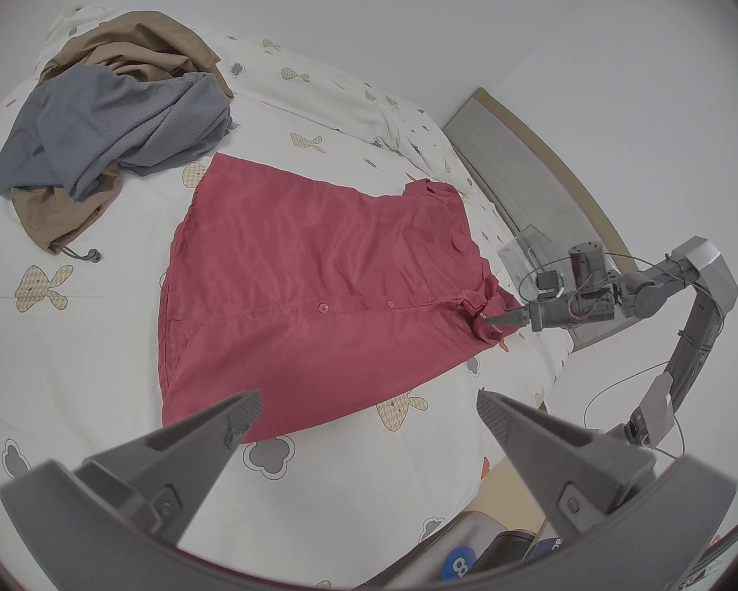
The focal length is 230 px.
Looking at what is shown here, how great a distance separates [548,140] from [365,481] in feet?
5.205

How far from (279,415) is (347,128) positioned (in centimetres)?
68.3

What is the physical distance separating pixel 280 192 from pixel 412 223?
0.780ft

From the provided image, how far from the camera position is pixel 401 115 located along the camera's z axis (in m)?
0.872

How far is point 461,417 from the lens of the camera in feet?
1.032

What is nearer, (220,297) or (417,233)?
(220,297)

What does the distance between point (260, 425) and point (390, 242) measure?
0.315m

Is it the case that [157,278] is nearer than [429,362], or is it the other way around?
[157,278]

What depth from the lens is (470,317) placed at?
1.370 ft

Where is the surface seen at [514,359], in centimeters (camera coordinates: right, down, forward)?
(33.7, 15.1, 47.5)

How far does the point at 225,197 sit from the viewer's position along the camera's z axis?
25.1 centimetres

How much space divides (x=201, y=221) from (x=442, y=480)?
0.442 meters

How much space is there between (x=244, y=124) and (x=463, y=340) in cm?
59.6

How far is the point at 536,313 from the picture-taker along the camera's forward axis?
32.5 centimetres

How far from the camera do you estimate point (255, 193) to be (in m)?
0.280

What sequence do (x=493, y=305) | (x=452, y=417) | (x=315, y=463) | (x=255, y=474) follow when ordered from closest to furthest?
(x=255, y=474)
(x=315, y=463)
(x=452, y=417)
(x=493, y=305)

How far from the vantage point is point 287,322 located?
0.776 feet

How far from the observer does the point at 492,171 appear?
107.3 centimetres

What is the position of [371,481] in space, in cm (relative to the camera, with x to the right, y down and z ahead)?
(0.3, 20.1, 21.0)

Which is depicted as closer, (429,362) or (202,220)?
(202,220)

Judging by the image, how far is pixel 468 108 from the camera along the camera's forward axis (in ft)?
3.618

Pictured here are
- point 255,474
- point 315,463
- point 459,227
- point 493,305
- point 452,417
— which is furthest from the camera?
point 459,227

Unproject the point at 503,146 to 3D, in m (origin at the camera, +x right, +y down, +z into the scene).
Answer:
(0.735, -0.796, 0.991)
